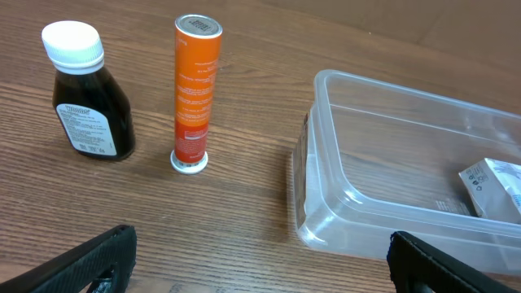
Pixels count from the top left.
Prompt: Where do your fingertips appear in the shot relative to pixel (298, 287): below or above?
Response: above

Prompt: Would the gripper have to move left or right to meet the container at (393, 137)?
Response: right

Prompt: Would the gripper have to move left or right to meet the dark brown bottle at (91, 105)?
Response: left

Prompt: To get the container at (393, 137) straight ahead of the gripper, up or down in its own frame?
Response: down

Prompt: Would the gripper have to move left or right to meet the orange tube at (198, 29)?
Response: left

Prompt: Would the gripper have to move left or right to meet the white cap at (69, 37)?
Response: left

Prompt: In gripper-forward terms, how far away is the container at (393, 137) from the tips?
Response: 7.4 in

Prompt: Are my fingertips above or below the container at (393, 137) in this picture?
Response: below

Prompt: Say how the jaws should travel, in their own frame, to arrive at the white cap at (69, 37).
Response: left by 4.5 in / up by 2.5 in / forward by 3.9 in

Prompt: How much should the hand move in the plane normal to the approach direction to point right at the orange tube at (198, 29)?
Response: left by 1.4 in / up by 2.6 in

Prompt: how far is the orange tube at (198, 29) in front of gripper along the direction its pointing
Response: 3.7 in

